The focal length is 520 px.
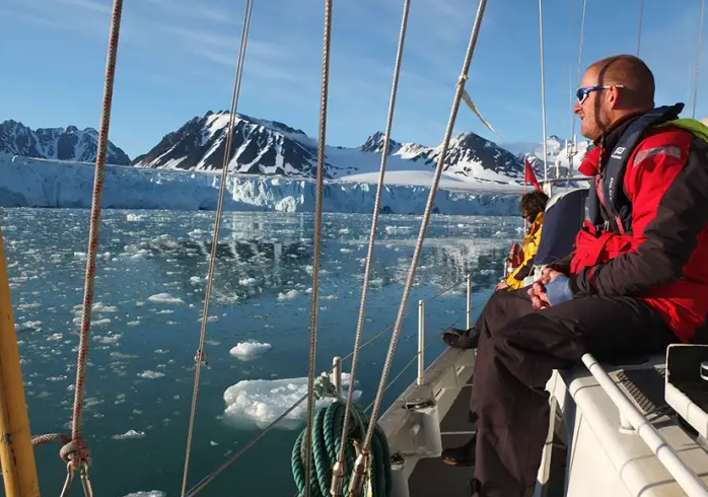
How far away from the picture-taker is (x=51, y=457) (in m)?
3.58

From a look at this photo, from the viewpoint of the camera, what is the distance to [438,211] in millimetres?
41460

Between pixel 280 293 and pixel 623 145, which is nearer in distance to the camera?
pixel 623 145

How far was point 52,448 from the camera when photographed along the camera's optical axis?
3.72 metres

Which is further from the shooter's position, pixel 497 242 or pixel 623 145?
pixel 497 242

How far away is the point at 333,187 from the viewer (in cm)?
3990

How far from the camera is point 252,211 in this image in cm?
3954

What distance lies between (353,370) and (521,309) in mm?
521

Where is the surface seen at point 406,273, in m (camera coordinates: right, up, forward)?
(1.13, -0.54, 11.31)

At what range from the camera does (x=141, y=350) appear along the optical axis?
222 inches

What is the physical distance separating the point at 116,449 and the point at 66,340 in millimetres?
2770

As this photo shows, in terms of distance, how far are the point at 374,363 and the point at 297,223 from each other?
23.3 m

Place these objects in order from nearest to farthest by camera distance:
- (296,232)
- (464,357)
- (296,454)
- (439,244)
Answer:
1. (296,454)
2. (464,357)
3. (439,244)
4. (296,232)

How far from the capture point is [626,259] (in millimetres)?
1106

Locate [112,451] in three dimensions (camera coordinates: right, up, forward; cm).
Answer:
(-167, -140, 362)

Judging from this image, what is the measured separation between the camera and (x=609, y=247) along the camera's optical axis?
1.22 m

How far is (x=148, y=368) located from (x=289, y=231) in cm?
1749

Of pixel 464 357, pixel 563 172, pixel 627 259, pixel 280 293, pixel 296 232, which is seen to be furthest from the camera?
pixel 296 232

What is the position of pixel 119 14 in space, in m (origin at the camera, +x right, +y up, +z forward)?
(-0.36, 0.36, 0.81)

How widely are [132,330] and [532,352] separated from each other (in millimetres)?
6120

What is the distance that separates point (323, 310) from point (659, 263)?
6731 millimetres

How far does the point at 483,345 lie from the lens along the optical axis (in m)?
1.30
